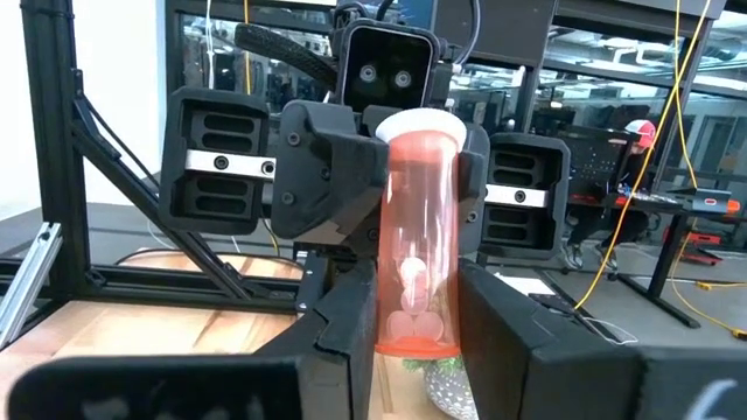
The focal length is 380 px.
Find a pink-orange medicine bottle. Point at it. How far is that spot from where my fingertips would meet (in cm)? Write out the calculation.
Where the fingertips would meet: pixel (418, 274), depth ≈ 10.9 cm
Pink-orange medicine bottle: pixel (424, 133), depth ≈ 10.7 cm
Ahead = object depth − fingertip depth = 10.7 − 10.9 = -0.2 cm
Right of the fingertips ≈ 0.2 cm
Down from the fingertips ≈ -4.0 cm
Total distance = √(ahead² + right² + down²) = √((-0.2)² + 0.2² + (-4.0)²) = 4.0 cm
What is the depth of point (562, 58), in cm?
359.0
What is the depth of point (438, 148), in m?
0.106
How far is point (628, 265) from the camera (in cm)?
320.2
